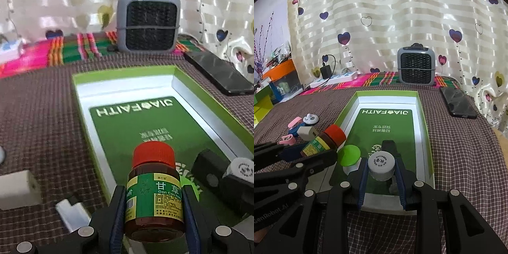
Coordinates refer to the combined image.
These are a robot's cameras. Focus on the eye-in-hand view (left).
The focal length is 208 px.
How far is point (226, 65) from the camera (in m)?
0.375
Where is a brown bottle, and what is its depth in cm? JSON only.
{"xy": [154, 195], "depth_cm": 9.6}
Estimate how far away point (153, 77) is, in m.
0.278
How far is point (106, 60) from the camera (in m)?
0.345
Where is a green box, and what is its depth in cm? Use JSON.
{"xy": [186, 84], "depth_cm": 26.6}
